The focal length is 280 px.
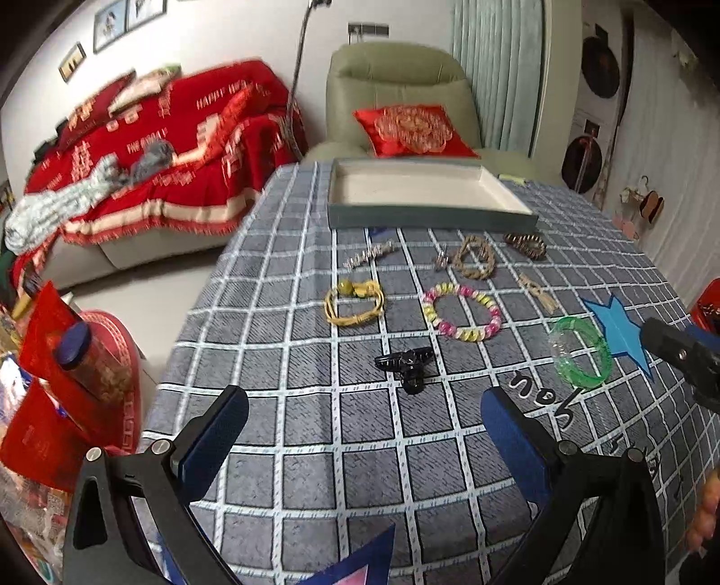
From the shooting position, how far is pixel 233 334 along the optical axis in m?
0.22

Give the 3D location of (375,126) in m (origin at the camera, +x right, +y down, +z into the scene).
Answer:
(0.051, -0.719, 0.933)

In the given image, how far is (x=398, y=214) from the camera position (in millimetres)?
315

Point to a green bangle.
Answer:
(581, 345)

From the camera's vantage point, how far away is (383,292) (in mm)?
251

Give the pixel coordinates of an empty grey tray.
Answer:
(428, 217)

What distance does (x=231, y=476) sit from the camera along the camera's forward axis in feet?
0.46

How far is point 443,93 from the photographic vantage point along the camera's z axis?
103.4 centimetres

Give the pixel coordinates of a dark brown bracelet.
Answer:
(525,245)

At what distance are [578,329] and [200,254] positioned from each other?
4.854 ft

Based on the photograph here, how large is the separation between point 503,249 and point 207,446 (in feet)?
1.14

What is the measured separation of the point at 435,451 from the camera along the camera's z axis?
0.501 feet

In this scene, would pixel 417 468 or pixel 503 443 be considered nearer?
pixel 503 443

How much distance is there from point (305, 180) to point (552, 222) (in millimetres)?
444

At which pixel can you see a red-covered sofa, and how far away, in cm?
(180, 116), 100.9 cm

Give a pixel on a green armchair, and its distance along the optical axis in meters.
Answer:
[405,90], 1.018 meters

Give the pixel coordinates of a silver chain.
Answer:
(371, 254)

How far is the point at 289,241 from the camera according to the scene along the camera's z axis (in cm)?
31.6

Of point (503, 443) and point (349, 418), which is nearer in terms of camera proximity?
point (503, 443)

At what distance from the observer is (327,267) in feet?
0.91

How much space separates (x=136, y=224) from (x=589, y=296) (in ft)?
4.48

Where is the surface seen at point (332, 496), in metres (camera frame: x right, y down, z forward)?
(-0.018, 0.110, 0.134)

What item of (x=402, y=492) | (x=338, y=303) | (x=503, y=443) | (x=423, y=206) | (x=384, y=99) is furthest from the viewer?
(x=384, y=99)
